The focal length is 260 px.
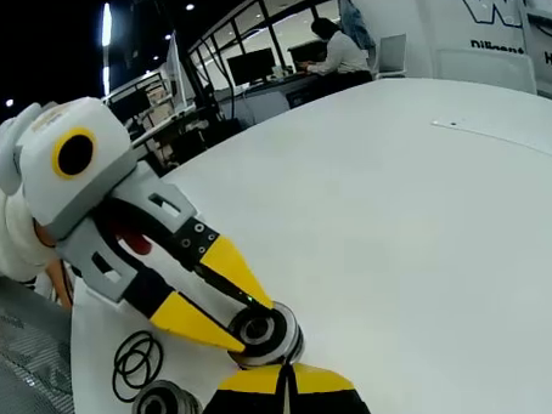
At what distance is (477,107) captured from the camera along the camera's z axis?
15.37 inches

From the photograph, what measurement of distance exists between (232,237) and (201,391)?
0.147m

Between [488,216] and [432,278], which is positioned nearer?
[432,278]

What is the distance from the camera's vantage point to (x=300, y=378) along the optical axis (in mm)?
83

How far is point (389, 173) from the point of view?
254 mm

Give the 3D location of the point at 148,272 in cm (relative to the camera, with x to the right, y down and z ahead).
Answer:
(-6.7, 3.3, 12.1)

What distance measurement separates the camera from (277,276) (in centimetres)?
18.0

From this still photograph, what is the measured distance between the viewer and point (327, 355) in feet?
0.383

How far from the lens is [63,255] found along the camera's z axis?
0.378 feet

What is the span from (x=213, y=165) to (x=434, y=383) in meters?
0.465

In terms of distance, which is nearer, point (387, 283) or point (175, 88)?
point (387, 283)

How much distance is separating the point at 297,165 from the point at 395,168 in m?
0.130

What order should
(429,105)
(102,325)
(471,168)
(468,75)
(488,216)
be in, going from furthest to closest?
(468,75) > (429,105) > (471,168) > (102,325) > (488,216)

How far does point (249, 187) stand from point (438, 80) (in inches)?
33.29

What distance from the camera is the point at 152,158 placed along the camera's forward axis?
377.6cm

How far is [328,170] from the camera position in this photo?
11.74 inches

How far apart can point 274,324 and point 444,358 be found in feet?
0.299

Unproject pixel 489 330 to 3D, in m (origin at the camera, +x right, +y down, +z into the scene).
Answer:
(0.114, 0.060, 0.089)

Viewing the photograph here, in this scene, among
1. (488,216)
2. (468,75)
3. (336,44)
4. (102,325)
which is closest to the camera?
(488,216)

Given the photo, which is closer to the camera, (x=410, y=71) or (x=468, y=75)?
(x=468, y=75)

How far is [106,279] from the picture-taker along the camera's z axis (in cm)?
11.4

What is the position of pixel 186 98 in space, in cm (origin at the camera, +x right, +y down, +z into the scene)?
(-25.5, -32.1, 67.2)

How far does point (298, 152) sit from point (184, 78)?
51.9 centimetres
